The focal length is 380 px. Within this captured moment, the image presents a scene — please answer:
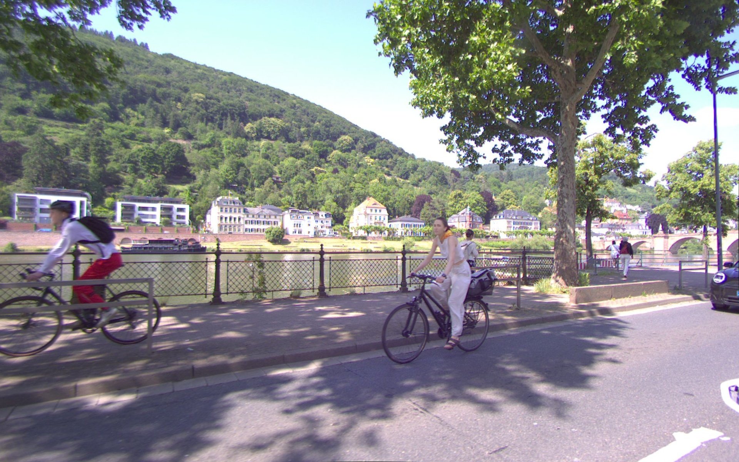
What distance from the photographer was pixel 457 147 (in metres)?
15.4

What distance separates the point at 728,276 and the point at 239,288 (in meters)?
11.2

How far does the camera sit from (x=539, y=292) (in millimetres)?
9624

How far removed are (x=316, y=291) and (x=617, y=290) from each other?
25.2 ft

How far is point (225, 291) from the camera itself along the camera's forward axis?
28.6 feet

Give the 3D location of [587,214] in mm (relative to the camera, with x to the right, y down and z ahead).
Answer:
(12173, -1054, 21399)

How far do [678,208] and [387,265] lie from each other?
27104 mm

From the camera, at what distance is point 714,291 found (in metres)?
8.90

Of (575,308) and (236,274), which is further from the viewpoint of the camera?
(236,274)

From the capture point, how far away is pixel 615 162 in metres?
20.2

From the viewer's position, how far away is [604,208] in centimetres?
2082

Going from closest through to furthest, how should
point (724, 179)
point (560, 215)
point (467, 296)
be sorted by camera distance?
point (467, 296) → point (560, 215) → point (724, 179)

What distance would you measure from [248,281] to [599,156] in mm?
19945

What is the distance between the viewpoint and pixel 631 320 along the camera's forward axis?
275 inches

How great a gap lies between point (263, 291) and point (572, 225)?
353 inches

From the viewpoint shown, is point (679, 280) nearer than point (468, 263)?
No

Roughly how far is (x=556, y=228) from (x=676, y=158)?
22233 mm

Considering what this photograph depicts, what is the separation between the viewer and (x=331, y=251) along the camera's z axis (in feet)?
32.4

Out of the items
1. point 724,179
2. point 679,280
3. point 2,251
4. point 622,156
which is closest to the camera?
point 2,251

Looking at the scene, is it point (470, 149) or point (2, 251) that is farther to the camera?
point (470, 149)

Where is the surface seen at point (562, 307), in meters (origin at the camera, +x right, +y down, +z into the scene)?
(3.85, 1.42, 7.64)

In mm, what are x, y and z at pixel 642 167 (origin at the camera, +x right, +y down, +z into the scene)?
(14424, -3402, 20195)

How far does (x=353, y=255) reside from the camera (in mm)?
10217
